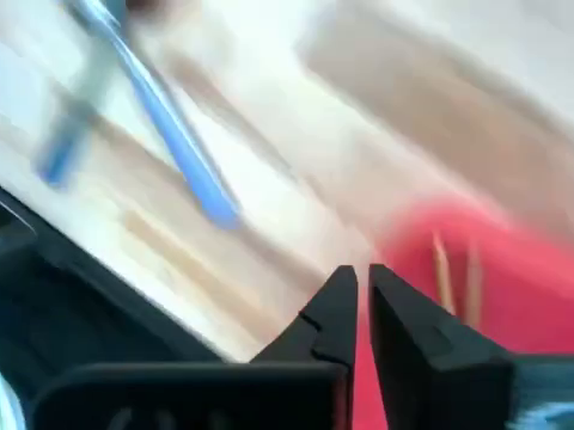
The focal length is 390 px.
**Work out how far the spot at pixel x=499, y=104 is from the camera's viewpoint.**
6.3 inches

**So how far is the spot at pixel x=355, y=32 from the spot at pixel x=423, y=275?**
4.8 inches

**Give the depth of the spot at pixel x=46, y=294 relative to the camera.**
11.9 inches

**Could you tell me how far apart the spot at pixel x=1, y=227 and the spot at pixel x=46, y=294 really are?**
2.4 inches

**does the camera sit more than 10 inches from the spot at pixel x=492, y=114
True or false?**
False

